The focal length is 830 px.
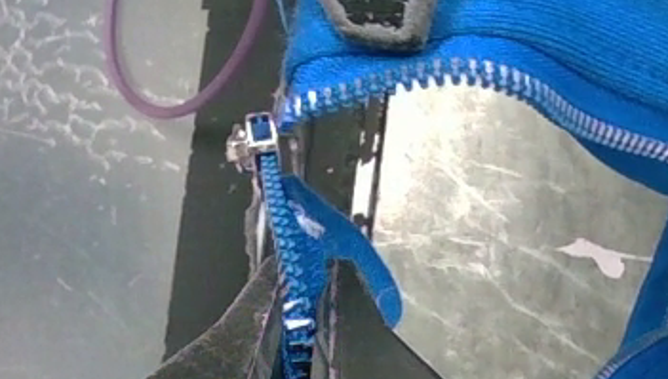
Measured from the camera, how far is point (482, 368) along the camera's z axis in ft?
1.428

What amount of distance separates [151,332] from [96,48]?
18.7 cm

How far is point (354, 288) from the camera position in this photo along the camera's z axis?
12.2 centimetres

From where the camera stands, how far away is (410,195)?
45.9 cm

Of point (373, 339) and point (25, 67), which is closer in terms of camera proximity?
point (373, 339)

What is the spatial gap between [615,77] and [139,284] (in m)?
0.416

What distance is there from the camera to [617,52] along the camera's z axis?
0.132m

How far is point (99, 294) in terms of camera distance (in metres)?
0.516

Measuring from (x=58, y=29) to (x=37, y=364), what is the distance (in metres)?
0.219

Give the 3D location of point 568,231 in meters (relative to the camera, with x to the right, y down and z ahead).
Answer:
(0.122, 0.022, 0.429)

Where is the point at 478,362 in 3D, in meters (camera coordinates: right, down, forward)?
(0.076, 0.091, 0.437)

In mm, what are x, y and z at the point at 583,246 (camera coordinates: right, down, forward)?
(129, 29, 425)

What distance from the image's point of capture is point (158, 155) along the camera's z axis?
51.2cm

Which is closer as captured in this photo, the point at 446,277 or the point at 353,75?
the point at 353,75

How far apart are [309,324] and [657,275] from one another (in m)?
0.343

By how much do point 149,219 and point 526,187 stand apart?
22.8 centimetres

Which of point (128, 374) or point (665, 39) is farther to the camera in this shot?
point (128, 374)

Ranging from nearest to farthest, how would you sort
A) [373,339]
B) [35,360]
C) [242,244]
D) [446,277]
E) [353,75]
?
[373,339], [353,75], [446,277], [242,244], [35,360]

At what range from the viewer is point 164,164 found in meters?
0.510

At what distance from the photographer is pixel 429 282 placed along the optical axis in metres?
0.450

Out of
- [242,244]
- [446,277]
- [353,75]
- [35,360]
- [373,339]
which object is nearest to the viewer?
[373,339]

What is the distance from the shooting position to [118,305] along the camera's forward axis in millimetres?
510

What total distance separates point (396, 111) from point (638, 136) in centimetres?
33.4
